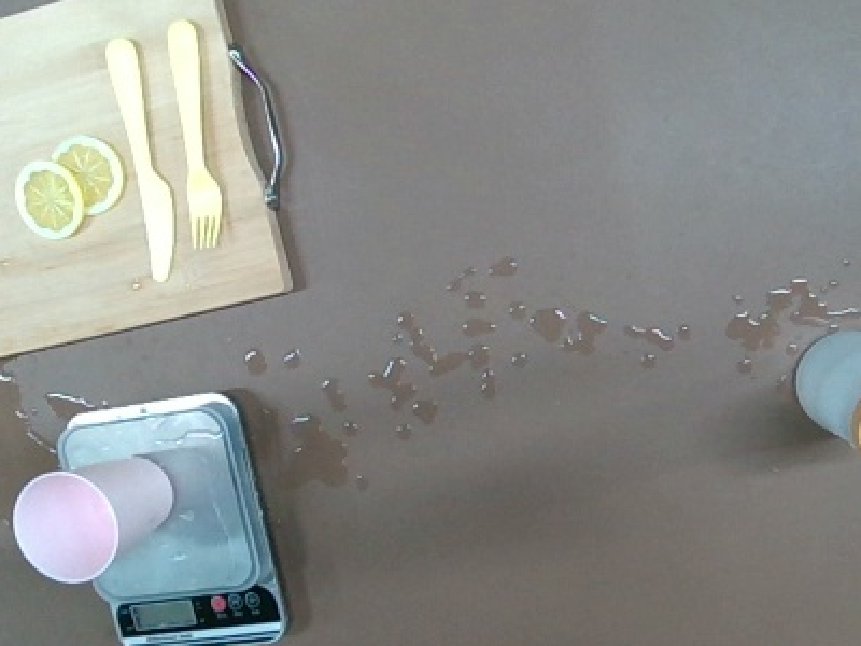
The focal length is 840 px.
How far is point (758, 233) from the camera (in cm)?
57.2
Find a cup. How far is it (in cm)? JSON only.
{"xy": [76, 520], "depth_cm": 54.1}
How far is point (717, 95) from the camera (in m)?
0.560
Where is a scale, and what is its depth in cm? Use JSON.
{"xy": [196, 586], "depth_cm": 63.7}
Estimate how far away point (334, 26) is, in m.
0.589
